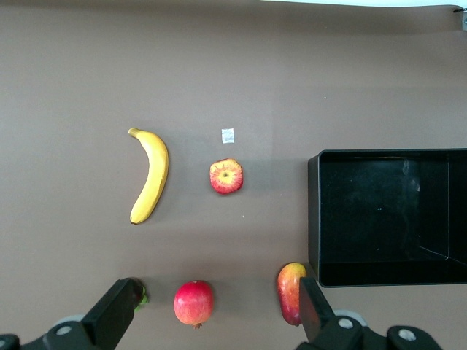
The axial distance from the jaws to the banana located at 155,147 is 15.5 inches.
The TCP must translate sideways to align with the banana located at 155,147, by 5.8 inches to the left.
Right now, the small pale tag located at 228,133 is 17.5 inches from the gripper tips.
To face the pomegranate located at 193,302 head-on, the hand should translate 2.7 inches to the left and 7.8 inches down.
In this image, the depth of the apple located at 226,171 is roughly 20.6 inches.
